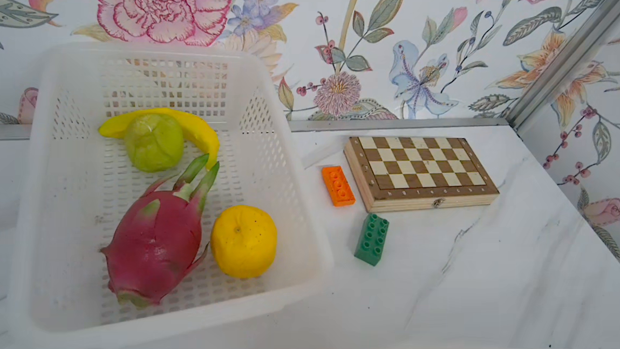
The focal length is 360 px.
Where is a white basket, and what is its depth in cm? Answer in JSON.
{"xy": [26, 257], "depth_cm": 28.3}
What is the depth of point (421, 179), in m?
0.57
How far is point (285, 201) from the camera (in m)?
0.42
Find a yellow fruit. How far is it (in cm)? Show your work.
Pixel: (244, 241)
Edges: (210, 240), (277, 243)
Span in the image = sqrt((277 - 210)**2 + (243 - 240)**2) = 67 px
True span ~ 6.9 cm
Depth = focal length * true span / span in the image = 360 * 6.9 / 67 = 37.1 cm
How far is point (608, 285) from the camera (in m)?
0.58
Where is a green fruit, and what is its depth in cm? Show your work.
Pixel: (155, 141)
Edges: (152, 113), (152, 172)
Span in the image = 172 - 113 = 59 px
True span ~ 7.0 cm
Depth = focal length * true span / span in the image = 360 * 7.0 / 59 = 42.7 cm
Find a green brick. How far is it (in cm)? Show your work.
Pixel: (372, 238)
Edges: (365, 262), (379, 216)
Span in the image = sqrt((379 - 365)**2 + (262 - 216)**2) = 48 px
True span ~ 6.6 cm
Depth = focal length * true span / span in the image = 360 * 6.6 / 48 = 49.5 cm
